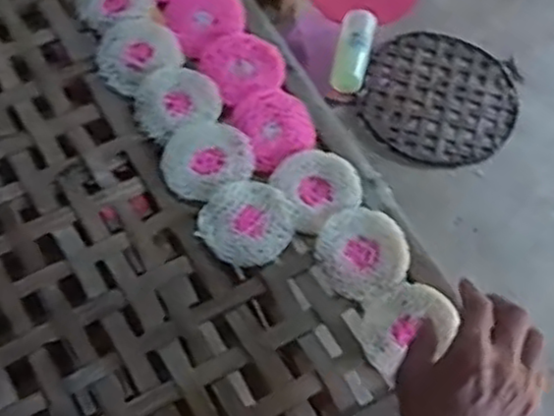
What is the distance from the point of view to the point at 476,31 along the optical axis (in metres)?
1.93

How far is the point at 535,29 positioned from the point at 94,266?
1.68 metres

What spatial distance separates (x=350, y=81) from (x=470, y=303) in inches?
51.32

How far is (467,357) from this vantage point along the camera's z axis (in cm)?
48.1

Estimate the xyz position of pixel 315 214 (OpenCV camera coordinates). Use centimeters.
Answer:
(3.2, 0.7, 61.4)

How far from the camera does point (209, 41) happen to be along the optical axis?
669 millimetres

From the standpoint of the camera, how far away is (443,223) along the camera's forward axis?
1.65 metres

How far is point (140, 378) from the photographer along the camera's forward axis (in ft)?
1.80

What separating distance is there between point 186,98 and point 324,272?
20.2 centimetres

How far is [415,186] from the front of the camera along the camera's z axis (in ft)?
5.53

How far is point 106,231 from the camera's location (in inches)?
23.52

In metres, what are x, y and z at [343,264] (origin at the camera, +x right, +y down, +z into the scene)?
(0.055, 0.048, 0.602)

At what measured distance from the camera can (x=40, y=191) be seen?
60.4cm

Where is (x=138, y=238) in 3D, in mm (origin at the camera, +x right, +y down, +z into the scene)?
(-119, 27, 598)

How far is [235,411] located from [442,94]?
4.587 feet

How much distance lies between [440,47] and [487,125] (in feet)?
0.81

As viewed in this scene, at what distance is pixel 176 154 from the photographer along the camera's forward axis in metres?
0.62

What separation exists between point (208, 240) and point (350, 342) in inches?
5.75
